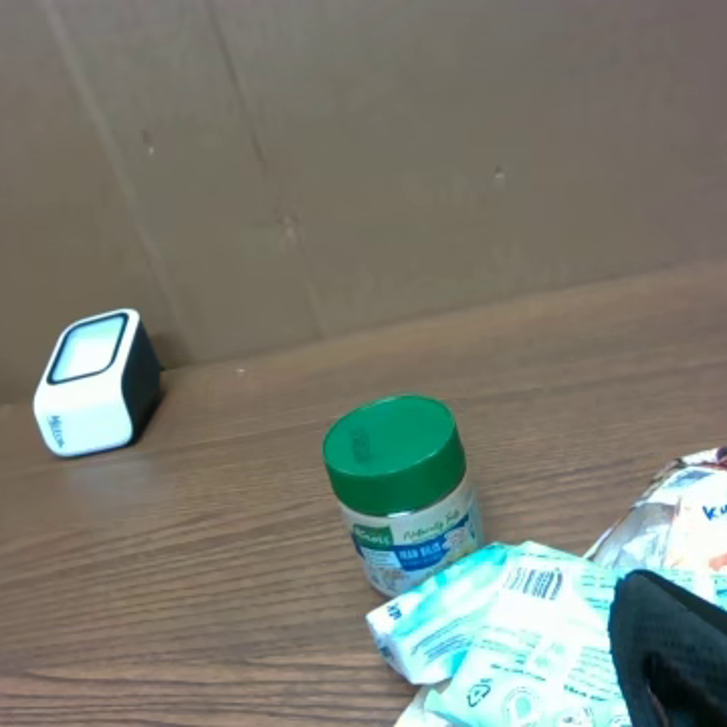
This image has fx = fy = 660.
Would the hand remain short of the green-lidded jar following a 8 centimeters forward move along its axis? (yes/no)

Yes

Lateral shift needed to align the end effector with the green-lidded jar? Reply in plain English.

Something like 4.1 centimeters to the right.

